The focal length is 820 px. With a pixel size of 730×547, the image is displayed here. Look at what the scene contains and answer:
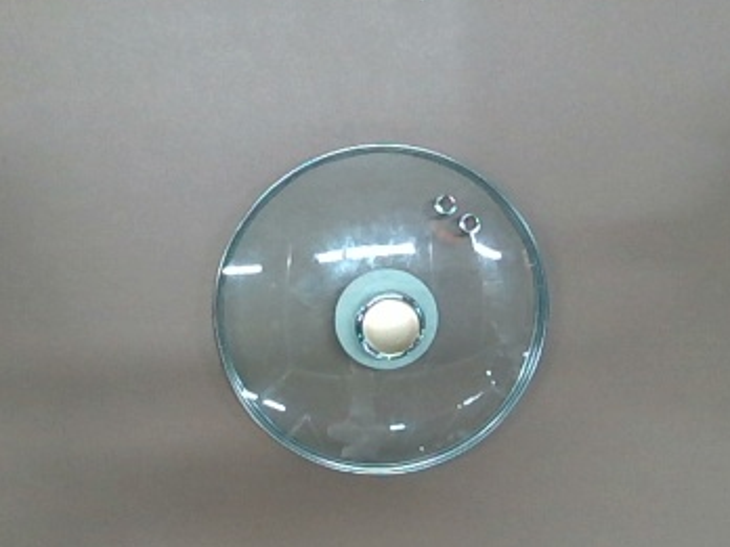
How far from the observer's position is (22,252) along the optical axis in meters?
0.562

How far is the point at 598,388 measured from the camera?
2.021ft

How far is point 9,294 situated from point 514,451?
1.279 feet

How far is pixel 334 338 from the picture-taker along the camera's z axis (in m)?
0.591

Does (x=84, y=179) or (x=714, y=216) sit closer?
(x=84, y=179)

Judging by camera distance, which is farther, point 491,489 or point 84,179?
point 491,489

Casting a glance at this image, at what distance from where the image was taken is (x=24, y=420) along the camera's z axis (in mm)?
577

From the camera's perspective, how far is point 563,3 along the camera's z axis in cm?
57.8

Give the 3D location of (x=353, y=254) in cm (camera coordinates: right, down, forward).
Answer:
(-0.9, -1.3, 58.4)

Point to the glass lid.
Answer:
(378, 311)

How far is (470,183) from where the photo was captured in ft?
1.924

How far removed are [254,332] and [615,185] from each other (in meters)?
0.278

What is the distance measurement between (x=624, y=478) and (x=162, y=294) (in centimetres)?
37.2

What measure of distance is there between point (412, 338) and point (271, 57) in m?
0.215

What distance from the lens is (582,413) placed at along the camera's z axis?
617mm

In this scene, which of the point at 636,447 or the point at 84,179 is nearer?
the point at 84,179

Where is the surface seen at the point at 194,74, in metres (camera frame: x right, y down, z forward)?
(-0.118, -0.137, 0.559)

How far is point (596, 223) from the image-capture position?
0.600 m
